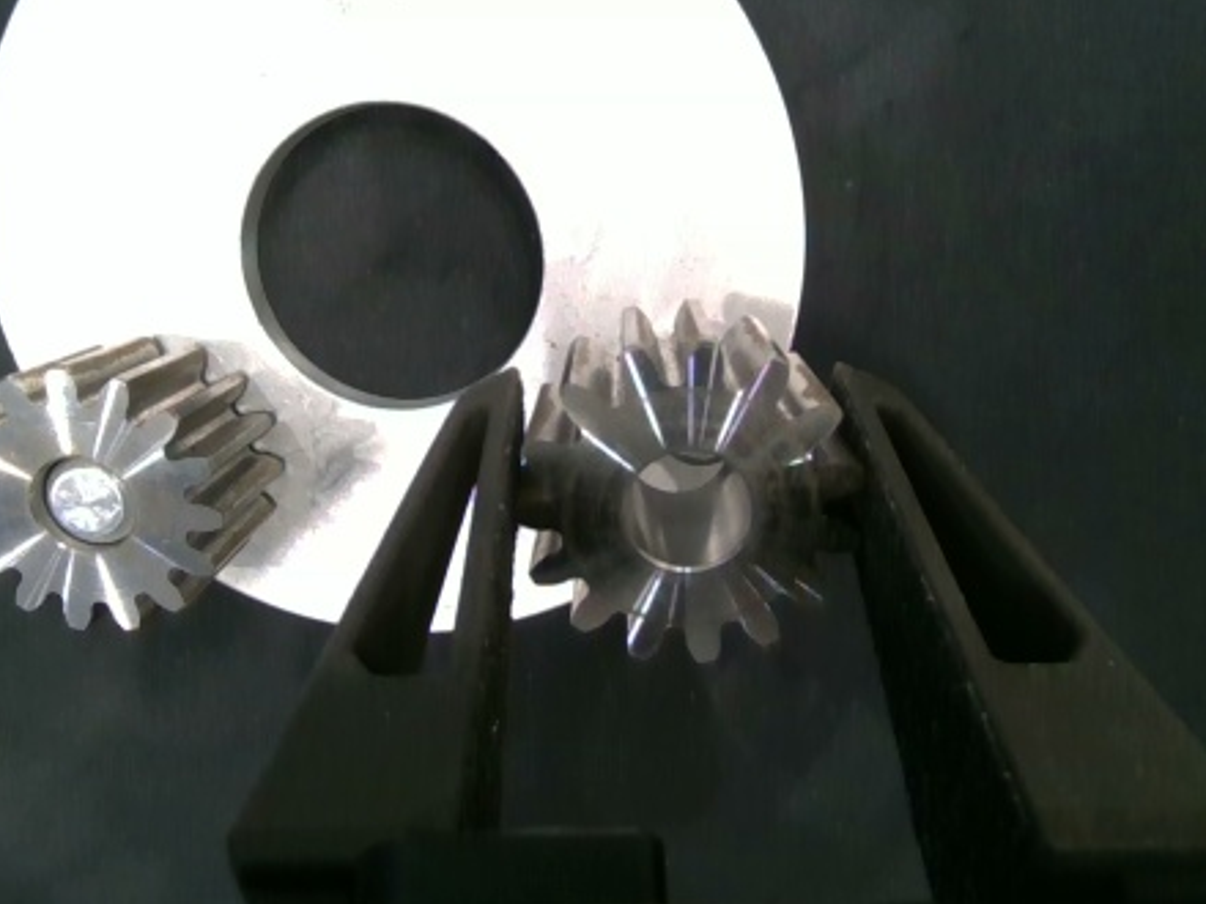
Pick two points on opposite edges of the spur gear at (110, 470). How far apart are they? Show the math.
Actual span ≈ 3.8 cm
Edge pixels: (74, 357), (152, 603)
Apparent span = √((152 − 74)² + (603 − 357)²) = 258 px
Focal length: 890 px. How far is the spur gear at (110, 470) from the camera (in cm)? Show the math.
Depth = focal length × actual span / apparent span = 890 × 3.8 / 258 = 13.1 cm
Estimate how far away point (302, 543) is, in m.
0.163
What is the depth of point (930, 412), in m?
0.161
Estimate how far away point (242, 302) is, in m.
0.150
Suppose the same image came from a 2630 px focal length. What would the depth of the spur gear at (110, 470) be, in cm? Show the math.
Depth = focal length × actual span / apparent span = 2630 × 3.8 / 258 = 38.7 cm
